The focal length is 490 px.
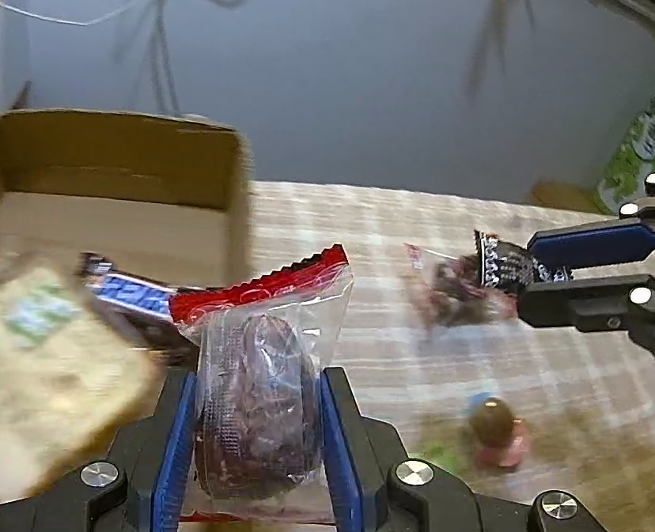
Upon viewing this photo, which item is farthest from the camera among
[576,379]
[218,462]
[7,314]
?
[576,379]

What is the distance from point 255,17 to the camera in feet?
2.034

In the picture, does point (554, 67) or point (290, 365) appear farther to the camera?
point (554, 67)

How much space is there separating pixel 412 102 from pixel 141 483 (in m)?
0.785

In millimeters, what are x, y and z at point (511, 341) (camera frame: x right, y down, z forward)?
(123, 50, 305)

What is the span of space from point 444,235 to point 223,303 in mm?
258

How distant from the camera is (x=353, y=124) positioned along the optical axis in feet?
2.571

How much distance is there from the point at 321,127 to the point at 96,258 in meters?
0.596

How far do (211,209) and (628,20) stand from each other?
0.874 meters

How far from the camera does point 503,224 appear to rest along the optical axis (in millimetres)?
389

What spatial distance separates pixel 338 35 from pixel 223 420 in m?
0.671

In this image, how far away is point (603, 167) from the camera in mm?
971

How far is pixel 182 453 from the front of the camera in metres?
0.091

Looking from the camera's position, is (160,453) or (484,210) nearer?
(160,453)

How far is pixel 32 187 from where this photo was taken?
276 millimetres

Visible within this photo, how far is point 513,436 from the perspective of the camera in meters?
0.245

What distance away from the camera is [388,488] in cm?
7.9

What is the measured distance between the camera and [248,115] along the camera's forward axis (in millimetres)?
733

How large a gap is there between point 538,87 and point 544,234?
73.9 centimetres

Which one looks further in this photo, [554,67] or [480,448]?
[554,67]

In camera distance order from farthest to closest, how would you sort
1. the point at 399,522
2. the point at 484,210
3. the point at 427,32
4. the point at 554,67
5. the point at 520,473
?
the point at 554,67 → the point at 427,32 → the point at 484,210 → the point at 520,473 → the point at 399,522

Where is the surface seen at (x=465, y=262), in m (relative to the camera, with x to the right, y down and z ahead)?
(0.086, -0.002, 0.294)

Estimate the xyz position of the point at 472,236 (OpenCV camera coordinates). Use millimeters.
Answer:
(114, -22, 368)
